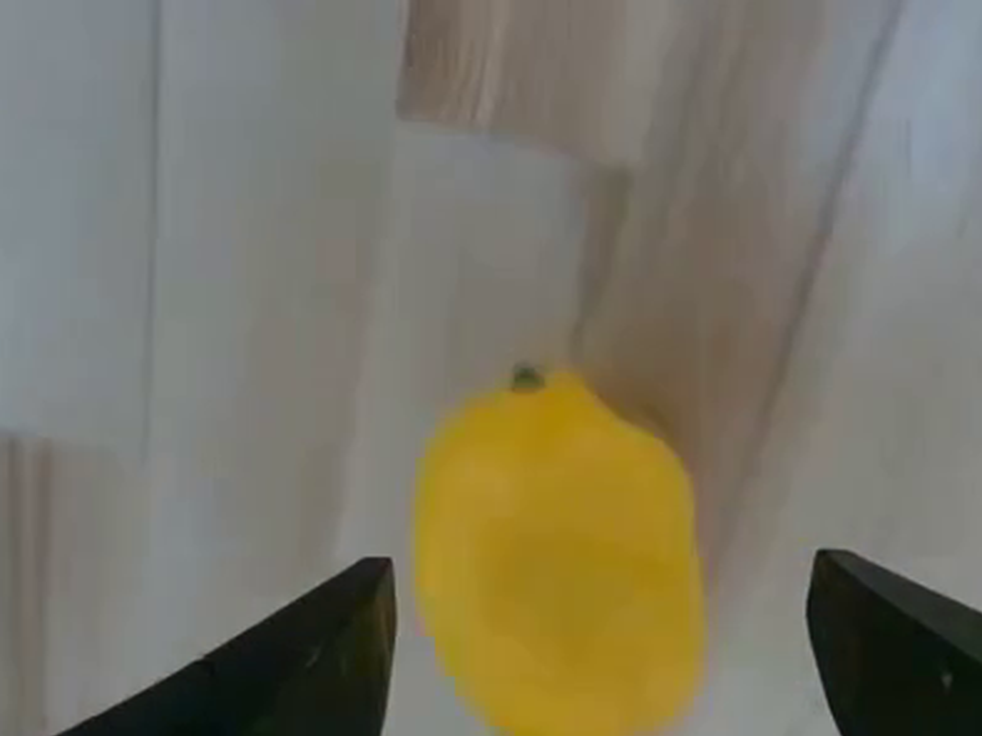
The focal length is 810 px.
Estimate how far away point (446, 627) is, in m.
0.132
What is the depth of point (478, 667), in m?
0.131
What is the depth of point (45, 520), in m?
0.185
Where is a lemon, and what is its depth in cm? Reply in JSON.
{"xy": [553, 560], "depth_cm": 12.5}
